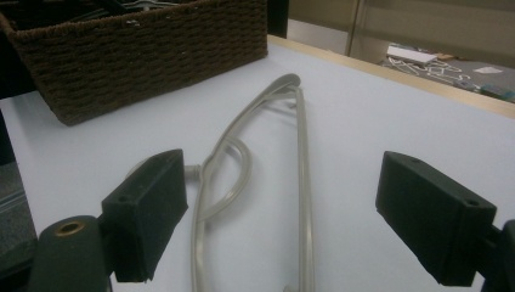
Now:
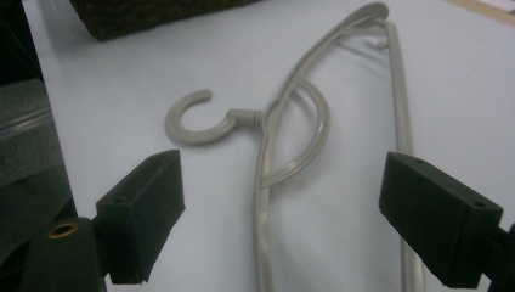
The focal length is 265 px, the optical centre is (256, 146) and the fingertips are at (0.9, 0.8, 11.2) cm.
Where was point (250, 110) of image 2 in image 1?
[191, 165]
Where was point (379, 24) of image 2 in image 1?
[292, 90]
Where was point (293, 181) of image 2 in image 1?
[227, 215]
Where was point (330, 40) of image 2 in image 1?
[257, 104]
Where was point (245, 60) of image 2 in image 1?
[190, 128]
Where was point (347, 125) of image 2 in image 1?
[269, 167]
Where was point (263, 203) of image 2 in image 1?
[199, 232]
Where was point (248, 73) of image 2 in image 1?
[191, 138]
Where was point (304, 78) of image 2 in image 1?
[235, 136]
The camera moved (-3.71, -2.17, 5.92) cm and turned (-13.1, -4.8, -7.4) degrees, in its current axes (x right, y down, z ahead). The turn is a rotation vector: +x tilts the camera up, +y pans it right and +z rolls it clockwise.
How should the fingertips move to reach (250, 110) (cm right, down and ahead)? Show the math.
In image 1: (191, 165)
Lens distortion: small
With the camera's turn undone = (191, 165) rotated by (13.1, 4.8, 7.4) degrees = (215, 97)
Shift in x = 215 - 250 = -35 px
Pixels from centre = 215 - 256 = -41 px
Depth = (focal length * move right - pixels from centre * move ahead) / shift = (265 * (-3.71) - (-41) * 5.92) / (-35) = (-983.15 - (-242.72)) / (-35) = -740.43 / (-35) = 21.2 cm
Right of the camera = (x - centre x) * depth / focal length = (250 - 256) * 21.2 / 265 = -0.5 cm
Down from the camera = (y - centre y) * depth / focal length = (110 - 146) * 21.2 / 265 = -2.9 cm
Offset = (right, down, depth) - fingertips = (-0.5, -2.9, 21.2) - (0.9, 0.8, 11.2) = (-1.4, -3.7, 10.0) cm
Between the fingers? no
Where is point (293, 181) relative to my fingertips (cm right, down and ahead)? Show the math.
In image 1: (227, 215)
Lens distortion: small
With the camera's turn undone = (227, 215) rotated by (13.1, 4.8, 7.4) degrees = (245, 150)
Shift in x = 245 - 293 = -48 px
Pixels from centre = 245 - 256 = -11 px
Depth = (focal length * move right - pixels from centre * move ahead) / shift = (265 * (-3.71) - (-11) * 5.92) / (-48) = (-983.15 - (-65.12)) / (-48) = -918.03 / (-48) = 19.1 cm
Right of the camera = (x - centre x) * depth / focal length = (293 - 256) * 19.1 / 265 = 2.7 cm
Down from the camera = (y - centre y) * depth / focal length = (181 - 146) * 19.1 / 265 = 2.5 cm
Offset = (right, down, depth) - fingertips = (2.7, 2.5, 19.1) - (0.9, 0.8, 11.2) = (1.8, 1.7, 7.9) cm
Between the fingers? no
